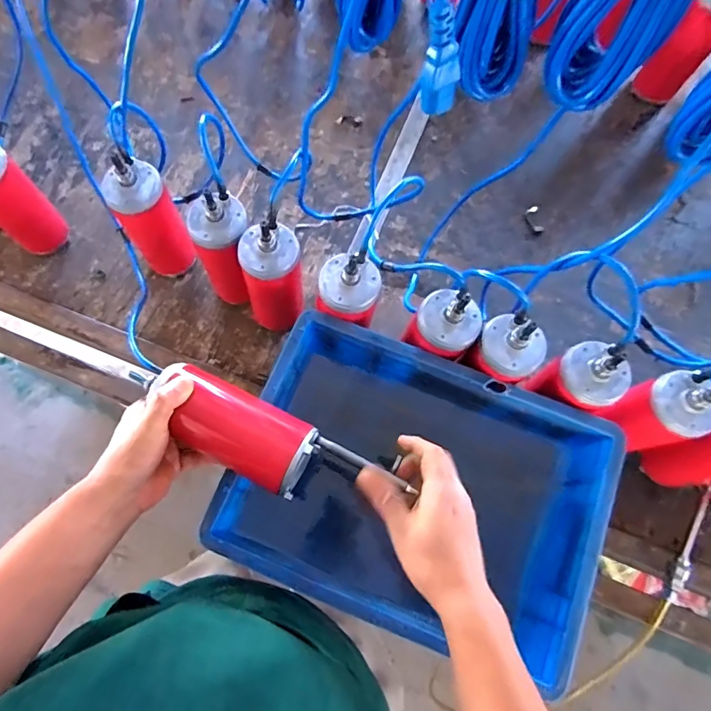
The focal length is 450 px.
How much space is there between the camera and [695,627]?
59.1 cm

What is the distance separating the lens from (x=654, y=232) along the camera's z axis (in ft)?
2.508

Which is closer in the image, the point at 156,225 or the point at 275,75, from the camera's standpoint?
the point at 156,225

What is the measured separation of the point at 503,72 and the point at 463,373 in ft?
0.965

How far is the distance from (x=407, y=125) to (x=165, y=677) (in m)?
0.843

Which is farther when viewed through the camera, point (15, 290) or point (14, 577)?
point (15, 290)

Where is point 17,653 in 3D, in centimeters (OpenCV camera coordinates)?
(-26.7, 23.5, 32.1)

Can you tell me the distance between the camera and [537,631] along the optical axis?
19.32 inches

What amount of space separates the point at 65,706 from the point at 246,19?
997 millimetres

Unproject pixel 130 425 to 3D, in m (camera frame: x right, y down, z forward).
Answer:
(-0.225, 0.071, 0.429)

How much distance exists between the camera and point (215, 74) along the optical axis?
78.3cm

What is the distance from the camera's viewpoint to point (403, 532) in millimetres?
393

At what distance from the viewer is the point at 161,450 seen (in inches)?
16.38

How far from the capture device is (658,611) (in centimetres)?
58.7

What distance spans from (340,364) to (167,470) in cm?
26.0

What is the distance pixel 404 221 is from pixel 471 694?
0.641 meters

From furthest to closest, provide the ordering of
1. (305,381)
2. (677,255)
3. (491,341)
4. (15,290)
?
1. (677,255)
2. (15,290)
3. (305,381)
4. (491,341)

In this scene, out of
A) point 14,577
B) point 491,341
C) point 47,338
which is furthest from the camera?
point 47,338

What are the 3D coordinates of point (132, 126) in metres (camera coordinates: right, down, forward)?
(-0.385, -0.388, 0.778)

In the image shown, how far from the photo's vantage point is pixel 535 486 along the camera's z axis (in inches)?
23.25

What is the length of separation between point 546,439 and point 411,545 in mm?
276

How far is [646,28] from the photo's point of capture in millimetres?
363
